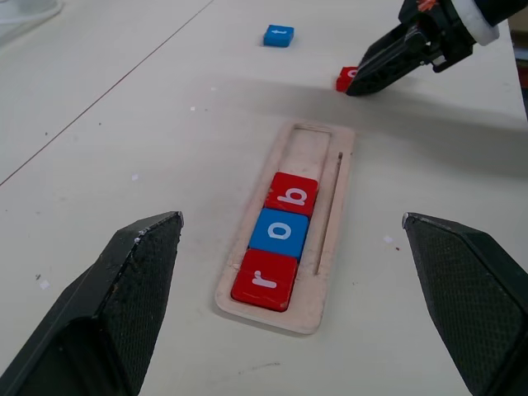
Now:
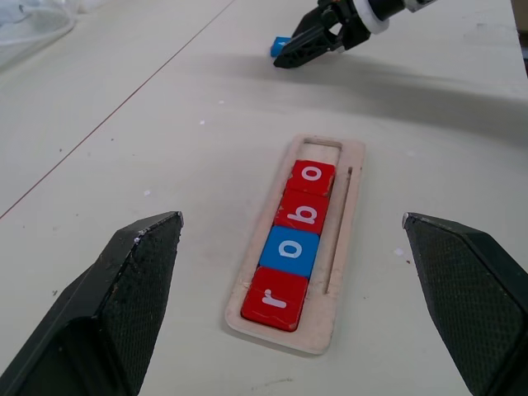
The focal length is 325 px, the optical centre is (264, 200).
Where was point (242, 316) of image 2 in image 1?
[232, 297]
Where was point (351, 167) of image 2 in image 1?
[341, 153]
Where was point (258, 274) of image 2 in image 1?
[248, 256]
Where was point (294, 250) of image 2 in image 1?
[283, 232]
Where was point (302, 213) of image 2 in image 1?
[292, 195]
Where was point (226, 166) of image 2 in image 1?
[216, 151]
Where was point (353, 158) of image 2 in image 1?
[343, 144]
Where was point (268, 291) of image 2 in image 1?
[258, 272]
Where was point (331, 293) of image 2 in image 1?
[321, 274]
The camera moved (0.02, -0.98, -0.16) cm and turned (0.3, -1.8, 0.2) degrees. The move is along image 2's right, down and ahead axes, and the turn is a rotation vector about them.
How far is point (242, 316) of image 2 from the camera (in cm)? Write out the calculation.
Match in image 1: (232, 297)
Lens distortion: small
Without the rotation = (232, 297) rotated by (-0.3, 1.8, -0.2) degrees = (243, 299)
Disparity in y = 299 - 316 = -17 px
Pixels from centre = 299 - 200 = 99 px
Depth = (focal length × move down - pixels from centre × move ahead) / disparity = (325 × (-0.98) - 99 × (-0.16)) / (-17) = (-318.5 - (-15.84)) / (-17) = -302.66 / (-17) = 17.8 cm
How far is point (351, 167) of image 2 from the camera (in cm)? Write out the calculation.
Match in image 1: (341, 153)
Lens distortion: small
Without the rotation = (341, 153) rotated by (-0.3, 1.8, -0.2) degrees = (352, 154)
Disparity in y = 154 - 167 = -13 px
Pixels from centre = 154 - 200 = -46 px
Depth = (focal length × move down - pixels from centre × move ahead) / disparity = (325 × (-0.98) - (-46) × (-0.16)) / (-13) = (-318.5 - 7.36) / (-13) = -325.86 / (-13) = 25.1 cm
